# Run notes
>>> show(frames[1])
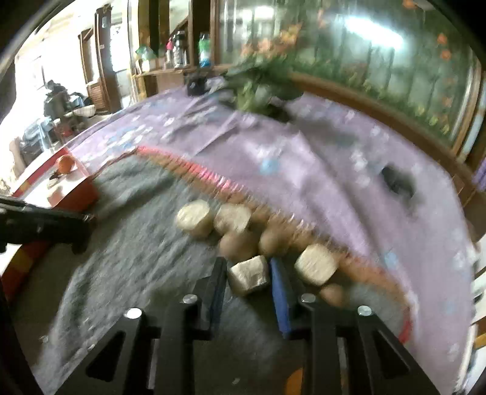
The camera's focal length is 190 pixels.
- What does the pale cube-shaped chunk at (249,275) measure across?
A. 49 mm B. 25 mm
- B. 25 mm
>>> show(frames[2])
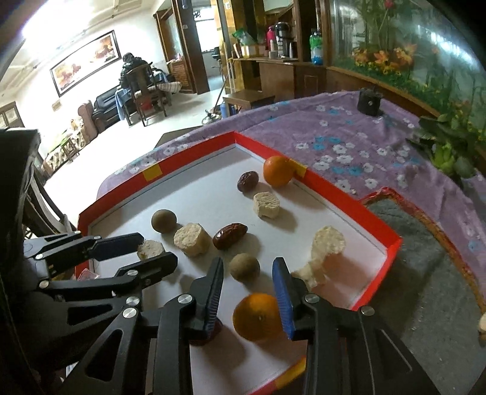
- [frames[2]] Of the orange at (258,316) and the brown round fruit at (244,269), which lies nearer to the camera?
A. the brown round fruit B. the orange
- B. the orange
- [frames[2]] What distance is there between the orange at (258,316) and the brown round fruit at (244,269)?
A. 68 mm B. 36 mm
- B. 36 mm
